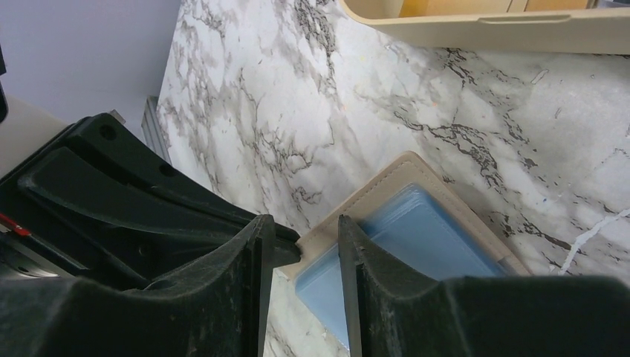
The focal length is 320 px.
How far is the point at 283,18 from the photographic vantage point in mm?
264

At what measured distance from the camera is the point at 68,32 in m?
0.477

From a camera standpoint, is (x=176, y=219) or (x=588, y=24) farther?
(x=176, y=219)

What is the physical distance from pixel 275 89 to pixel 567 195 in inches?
8.46

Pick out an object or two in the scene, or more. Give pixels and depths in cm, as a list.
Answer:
- blue card (431, 238): 12.4 cm
- tray (483, 31): 11.0 cm

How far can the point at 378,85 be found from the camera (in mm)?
188

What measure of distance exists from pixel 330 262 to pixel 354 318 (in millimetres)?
78

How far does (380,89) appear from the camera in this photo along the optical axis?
0.613 feet

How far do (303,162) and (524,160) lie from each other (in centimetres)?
14.6

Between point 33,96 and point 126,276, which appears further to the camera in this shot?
point 33,96

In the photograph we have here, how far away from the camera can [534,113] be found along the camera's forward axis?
0.127m

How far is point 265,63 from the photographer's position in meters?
0.284

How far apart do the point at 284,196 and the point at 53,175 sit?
153 mm

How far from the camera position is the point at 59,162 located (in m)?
0.136

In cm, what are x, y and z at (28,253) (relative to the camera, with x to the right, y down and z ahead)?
(-12.9, 3.3, 14.3)

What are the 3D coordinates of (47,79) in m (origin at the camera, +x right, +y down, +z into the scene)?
(-0.428, -0.161, 0.507)

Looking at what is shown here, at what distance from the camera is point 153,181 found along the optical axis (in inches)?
6.26

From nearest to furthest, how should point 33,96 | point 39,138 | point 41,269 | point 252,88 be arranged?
point 39,138
point 41,269
point 252,88
point 33,96
